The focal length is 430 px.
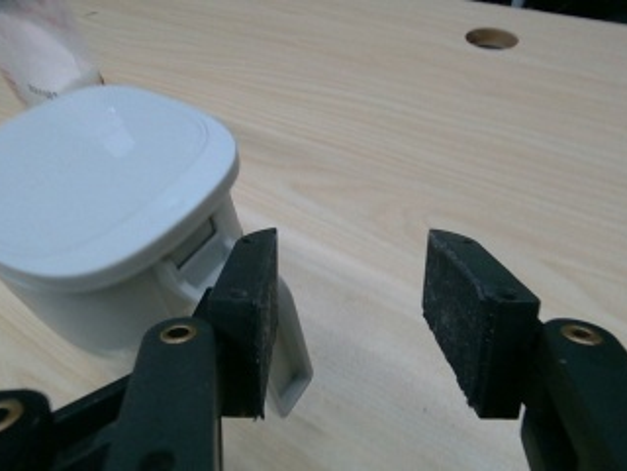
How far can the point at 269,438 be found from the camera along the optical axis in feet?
0.59

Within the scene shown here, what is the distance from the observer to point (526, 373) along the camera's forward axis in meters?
0.07

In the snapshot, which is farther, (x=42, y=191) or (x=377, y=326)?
(x=377, y=326)

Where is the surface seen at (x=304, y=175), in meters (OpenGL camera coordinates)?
(-0.006, 0.041, -0.292)

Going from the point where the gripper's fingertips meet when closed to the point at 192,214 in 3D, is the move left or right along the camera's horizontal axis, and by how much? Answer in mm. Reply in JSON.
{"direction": "left", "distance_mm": 40}

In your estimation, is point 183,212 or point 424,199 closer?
point 183,212

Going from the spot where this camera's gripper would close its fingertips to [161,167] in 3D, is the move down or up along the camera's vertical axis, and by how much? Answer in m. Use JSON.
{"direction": "up", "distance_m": 0.026}

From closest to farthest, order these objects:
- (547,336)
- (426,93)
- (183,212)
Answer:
(547,336), (183,212), (426,93)

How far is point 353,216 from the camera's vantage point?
264 mm

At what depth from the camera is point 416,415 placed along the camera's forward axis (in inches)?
7.23

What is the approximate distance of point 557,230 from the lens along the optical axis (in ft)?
0.81

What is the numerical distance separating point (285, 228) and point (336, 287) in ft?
0.17

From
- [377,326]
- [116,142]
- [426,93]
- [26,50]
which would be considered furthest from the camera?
[426,93]

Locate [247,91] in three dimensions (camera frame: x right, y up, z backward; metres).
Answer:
(-0.057, 0.125, -0.369)

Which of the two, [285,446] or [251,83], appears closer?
[285,446]

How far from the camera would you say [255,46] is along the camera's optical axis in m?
0.42

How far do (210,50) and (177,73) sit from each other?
0.05 m

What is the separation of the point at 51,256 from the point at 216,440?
7.4cm

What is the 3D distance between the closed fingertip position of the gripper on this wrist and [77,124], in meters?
0.10

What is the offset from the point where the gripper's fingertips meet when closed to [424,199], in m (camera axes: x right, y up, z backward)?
(0.061, 0.030, -0.159)

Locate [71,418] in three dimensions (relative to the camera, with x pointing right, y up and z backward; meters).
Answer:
(-0.036, -0.027, -0.063)

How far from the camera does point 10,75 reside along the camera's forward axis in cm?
26.3

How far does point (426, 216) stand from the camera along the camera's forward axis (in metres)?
0.26

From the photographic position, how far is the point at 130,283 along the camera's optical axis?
0.353ft

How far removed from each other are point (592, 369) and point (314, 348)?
0.515 feet

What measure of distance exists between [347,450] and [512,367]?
0.12 metres

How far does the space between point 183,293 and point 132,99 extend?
75mm
